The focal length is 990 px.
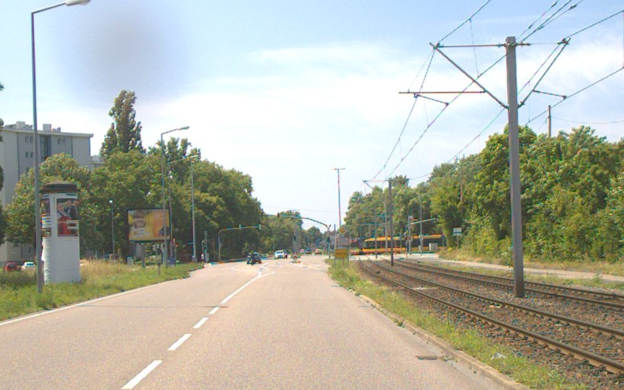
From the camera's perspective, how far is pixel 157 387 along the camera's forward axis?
11.1 m

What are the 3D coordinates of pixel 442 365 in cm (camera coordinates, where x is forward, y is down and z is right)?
(1365, 226, 181)

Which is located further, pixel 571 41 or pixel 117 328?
pixel 571 41

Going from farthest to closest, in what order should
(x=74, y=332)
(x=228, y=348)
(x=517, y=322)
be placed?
(x=517, y=322)
(x=74, y=332)
(x=228, y=348)

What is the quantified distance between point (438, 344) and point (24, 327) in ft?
28.3

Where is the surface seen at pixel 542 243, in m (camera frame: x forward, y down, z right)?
(72.61, 3.43, 16.89)

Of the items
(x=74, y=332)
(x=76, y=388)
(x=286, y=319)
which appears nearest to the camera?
(x=76, y=388)

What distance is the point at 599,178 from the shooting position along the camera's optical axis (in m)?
60.2

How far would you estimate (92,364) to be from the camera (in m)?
13.3

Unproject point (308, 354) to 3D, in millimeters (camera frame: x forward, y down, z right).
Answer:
(14813, 2292, -57)

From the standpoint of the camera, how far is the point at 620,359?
13537mm

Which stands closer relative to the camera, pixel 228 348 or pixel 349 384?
pixel 349 384

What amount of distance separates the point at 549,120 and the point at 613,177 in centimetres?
2043

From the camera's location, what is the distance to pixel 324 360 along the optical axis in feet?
45.8

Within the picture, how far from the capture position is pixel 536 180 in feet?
229

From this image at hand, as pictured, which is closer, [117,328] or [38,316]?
[117,328]

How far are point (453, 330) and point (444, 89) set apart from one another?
1304 cm

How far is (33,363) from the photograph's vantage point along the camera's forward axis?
44.4 ft

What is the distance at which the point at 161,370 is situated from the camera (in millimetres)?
12748

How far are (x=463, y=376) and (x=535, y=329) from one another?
6.29 meters

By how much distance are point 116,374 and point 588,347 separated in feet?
24.2

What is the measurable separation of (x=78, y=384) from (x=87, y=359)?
2.78m

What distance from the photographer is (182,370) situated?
12.8 meters
